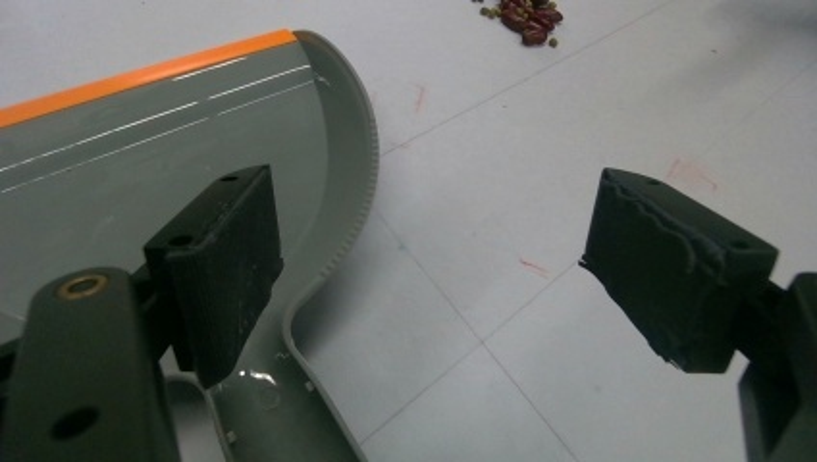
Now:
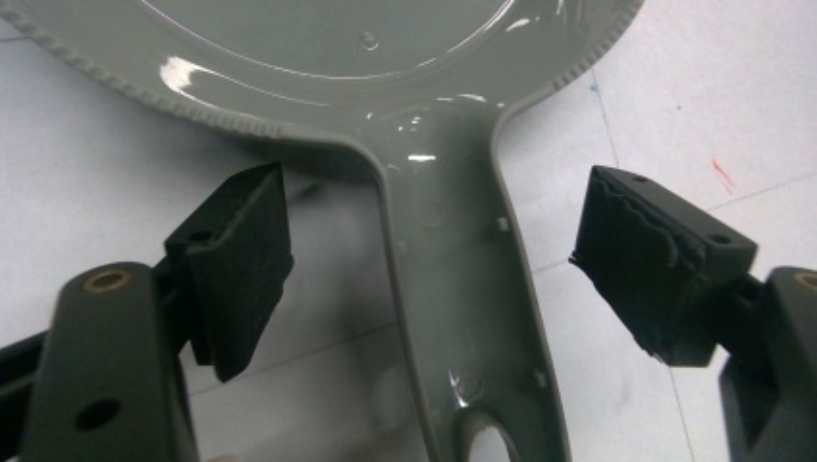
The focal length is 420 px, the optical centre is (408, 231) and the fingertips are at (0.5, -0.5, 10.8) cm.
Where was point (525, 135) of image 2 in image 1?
[358, 302]
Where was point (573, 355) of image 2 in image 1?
out of view
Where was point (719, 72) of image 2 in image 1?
[494, 197]
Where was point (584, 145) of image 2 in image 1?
[409, 290]
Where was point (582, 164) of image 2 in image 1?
[413, 305]
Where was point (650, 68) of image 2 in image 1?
[439, 216]
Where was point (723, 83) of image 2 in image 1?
[501, 204]
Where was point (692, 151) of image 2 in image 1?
[499, 259]
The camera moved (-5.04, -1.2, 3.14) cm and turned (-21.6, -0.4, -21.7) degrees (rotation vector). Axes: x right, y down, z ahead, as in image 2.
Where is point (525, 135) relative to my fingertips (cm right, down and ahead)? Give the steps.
In image 1: (358, 302)
Lens distortion: small
Without the rotation = (358, 302) rotated by (21.6, 0.4, 21.7) degrees = (367, 122)
Disparity in x = 367 - 525 = -158 px
Pixels from centre = 367 - 408 = -41 px
Depth = (focal length * move right - pixels from centre * move ahead) / disparity = (420 * (-5.04) - (-41) * 3.14) / (-158) = (-2116.8 - (-128.74)) / (-158) = -1988.06 / (-158) = 12.6 cm
Right of the camera = (x - centre x) * depth / focal length = (525 - 408) * 12.6 / 420 = 3.5 cm
Down from the camera = (y - centre y) * depth / focal length = (135 - 231) * 12.6 / 420 = -2.9 cm
Offset = (right, down, depth) - fingertips = (3.5, -2.9, 12.6) - (0.5, -0.5, 10.8) = (3.0, -2.4, 1.8) cm
Between the fingers? no
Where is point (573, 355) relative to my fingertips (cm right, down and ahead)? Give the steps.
In image 1: out of view, so can't triangulate
Depth by eye ~ 12.8 cm
Right of the camera = (x - centre x) * depth / focal length = (573 - 408) * 12.8 / 420 = 5.0 cm
Down from the camera = (y - centre y) * depth / focal length = (355 - 231) * 12.8 / 420 = 3.8 cm
Offset = (right, down, depth) - fingertips = (5.0, 3.8, 12.8) - (0.5, -0.5, 10.8) = (4.5, 4.3, 2.0) cm
Between the fingers? no
